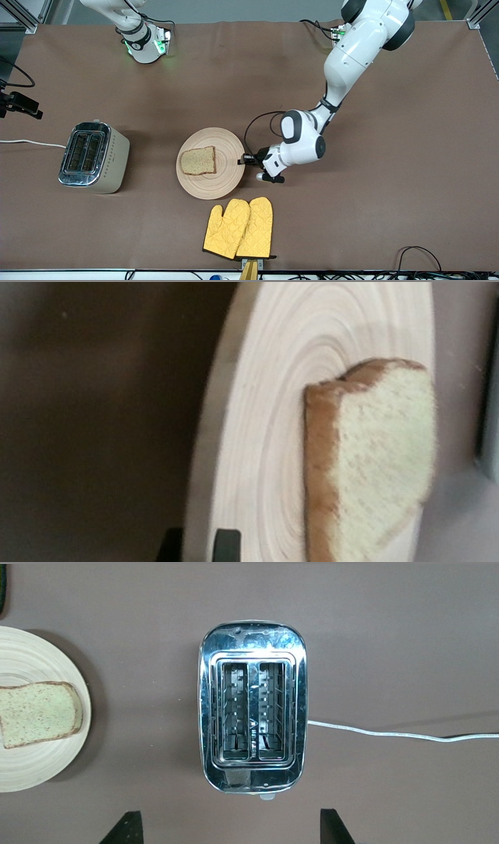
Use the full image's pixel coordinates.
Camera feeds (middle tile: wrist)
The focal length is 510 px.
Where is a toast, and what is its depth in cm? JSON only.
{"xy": [375, 460], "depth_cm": 28.4}
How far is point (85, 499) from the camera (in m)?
0.194
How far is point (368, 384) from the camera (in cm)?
26.9
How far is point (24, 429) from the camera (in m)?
0.171
